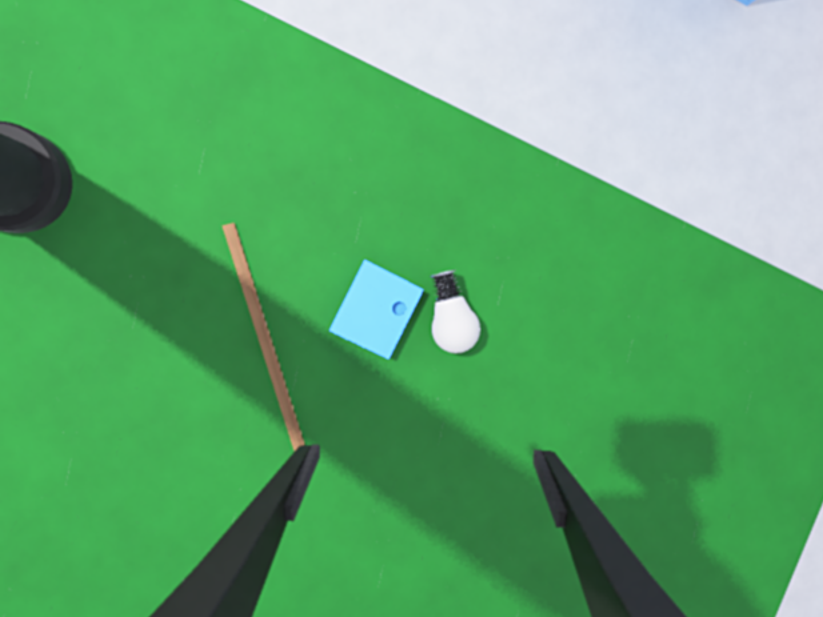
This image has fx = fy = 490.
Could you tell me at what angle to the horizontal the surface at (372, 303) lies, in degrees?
0°
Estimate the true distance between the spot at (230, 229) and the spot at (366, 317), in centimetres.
14.7 cm
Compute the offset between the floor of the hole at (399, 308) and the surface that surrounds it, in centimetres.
0.8 cm
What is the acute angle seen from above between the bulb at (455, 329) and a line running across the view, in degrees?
76°
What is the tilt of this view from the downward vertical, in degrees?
7°
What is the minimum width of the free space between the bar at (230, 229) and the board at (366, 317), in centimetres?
5.5 cm
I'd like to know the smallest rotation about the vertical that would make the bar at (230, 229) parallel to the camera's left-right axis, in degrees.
74°
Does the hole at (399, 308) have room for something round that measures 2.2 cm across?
no
